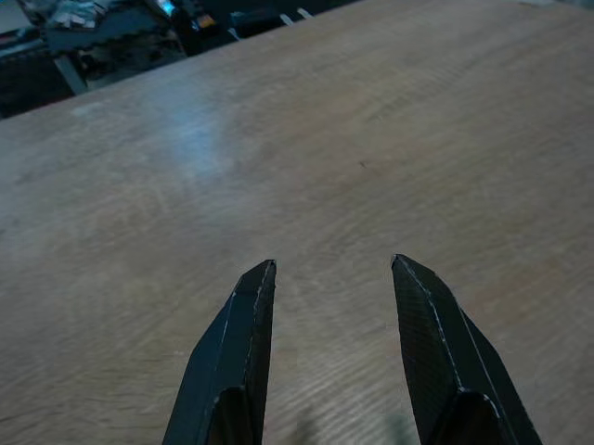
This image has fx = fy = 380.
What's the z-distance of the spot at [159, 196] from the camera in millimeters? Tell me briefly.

Estimated at 264 millimetres.

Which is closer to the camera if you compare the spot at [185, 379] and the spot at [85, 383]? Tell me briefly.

That would be the spot at [185, 379].

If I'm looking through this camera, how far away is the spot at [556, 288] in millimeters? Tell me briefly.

The depth is 187 millimetres.

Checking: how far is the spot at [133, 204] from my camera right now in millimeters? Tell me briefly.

Looks like 261 millimetres.

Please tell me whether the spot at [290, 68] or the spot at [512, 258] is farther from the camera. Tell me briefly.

My answer is the spot at [290, 68].

